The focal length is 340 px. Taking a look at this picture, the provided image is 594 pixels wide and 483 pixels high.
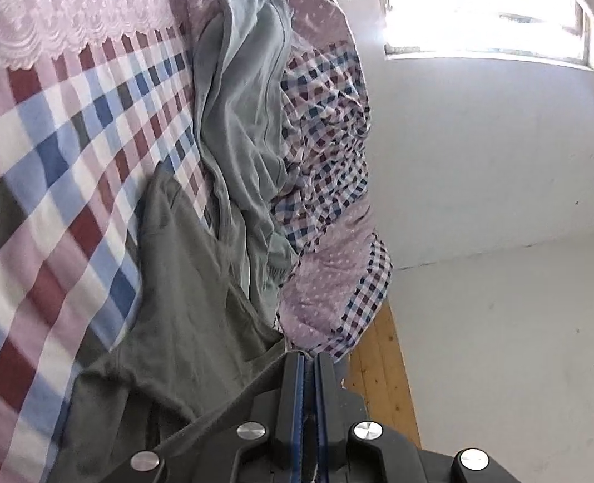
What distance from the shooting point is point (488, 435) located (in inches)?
43.34

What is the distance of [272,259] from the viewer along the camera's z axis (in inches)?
29.08

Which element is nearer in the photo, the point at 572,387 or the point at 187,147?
the point at 187,147

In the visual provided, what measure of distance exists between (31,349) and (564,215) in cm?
239.5

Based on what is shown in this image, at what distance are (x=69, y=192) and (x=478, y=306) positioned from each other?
1841 millimetres

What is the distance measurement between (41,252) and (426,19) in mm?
1529

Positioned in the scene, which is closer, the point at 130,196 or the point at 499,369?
the point at 130,196

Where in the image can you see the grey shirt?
(189, 311)

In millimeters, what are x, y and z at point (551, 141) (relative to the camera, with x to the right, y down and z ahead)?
(1310, -563, 1368)

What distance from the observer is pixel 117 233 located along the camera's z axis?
0.21 m

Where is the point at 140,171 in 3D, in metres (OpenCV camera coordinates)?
(-0.142, -0.066, 0.287)

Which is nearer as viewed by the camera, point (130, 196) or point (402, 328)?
point (130, 196)

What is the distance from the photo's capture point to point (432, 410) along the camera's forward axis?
124.8cm

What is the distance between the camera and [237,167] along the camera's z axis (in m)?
0.52

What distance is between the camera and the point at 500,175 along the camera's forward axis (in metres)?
1.52

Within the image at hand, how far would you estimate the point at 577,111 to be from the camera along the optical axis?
1238 mm

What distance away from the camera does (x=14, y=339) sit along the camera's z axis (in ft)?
0.35

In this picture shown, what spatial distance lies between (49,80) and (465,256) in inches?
82.06
